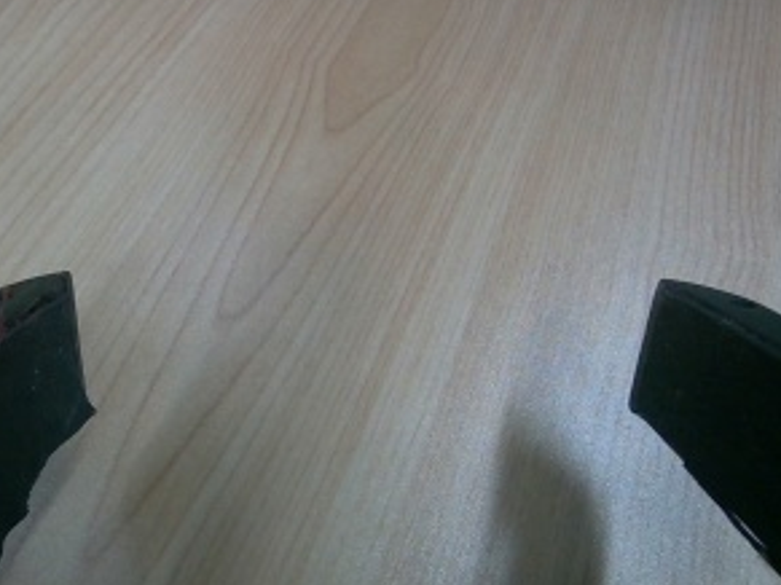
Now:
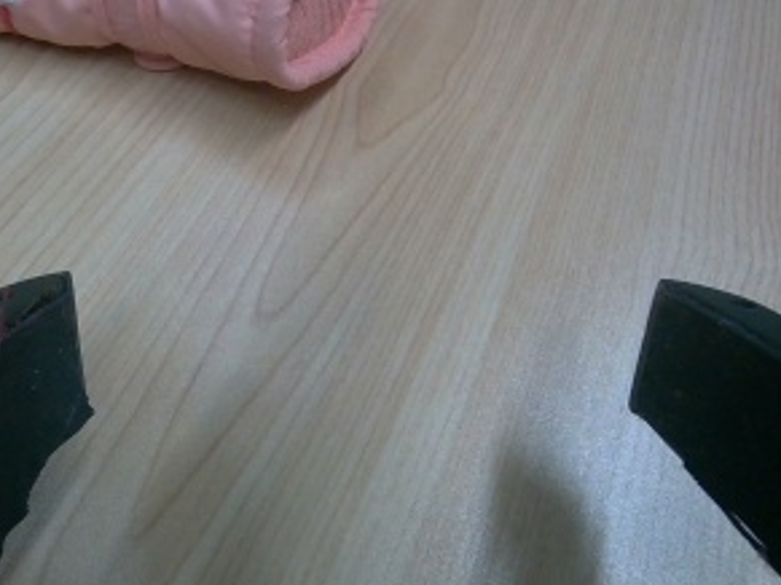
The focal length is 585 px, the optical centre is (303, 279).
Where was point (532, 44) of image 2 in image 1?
[510, 20]
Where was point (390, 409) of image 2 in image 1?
[358, 416]
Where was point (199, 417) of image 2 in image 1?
[158, 428]
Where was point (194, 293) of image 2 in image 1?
[152, 294]
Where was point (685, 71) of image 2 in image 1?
[667, 50]
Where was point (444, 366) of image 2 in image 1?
[414, 369]
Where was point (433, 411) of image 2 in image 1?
[403, 418]
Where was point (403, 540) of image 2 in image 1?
[371, 556]
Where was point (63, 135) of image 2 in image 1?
[11, 121]
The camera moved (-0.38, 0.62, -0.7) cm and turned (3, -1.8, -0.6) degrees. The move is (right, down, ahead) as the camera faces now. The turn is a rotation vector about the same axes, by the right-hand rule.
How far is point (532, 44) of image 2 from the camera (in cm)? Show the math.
Same point in image 1: (510, 20)
Lens distortion: small
With the camera's turn undone = (510, 20) rotated by (-3, 1.8, 0.6) degrees = (529, 55)
Shift in y = 55 − 44 = 11 px
Pixels from centre = 55 − 279 = -224 px
Depth = (focal length × move down − pixels from centre × move ahead) ÷ shift = (585 × 0.62 − (-224) × (-0.7)) ÷ 11 = (362.7 − 156.8) ÷ 11 = 205.9 ÷ 11 = 18.7 cm
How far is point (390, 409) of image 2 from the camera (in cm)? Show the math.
Same point in image 1: (358, 416)
Lens distortion: small
With the camera's turn undone = (358, 416) rotated by (-3, 1.8, 0.6) degrees = (376, 450)
Shift in y = 450 − 409 = 41 px
Pixels from centre = 450 − 279 = 171 px
Depth = (focal length × move down − pixels from centre × move ahead) ÷ shift = (585 × 0.62 − 171 × (-0.7)) ÷ 41 = (362.7 − (-119.7)) ÷ 41 = 482.4 ÷ 41 = 11.8 cm
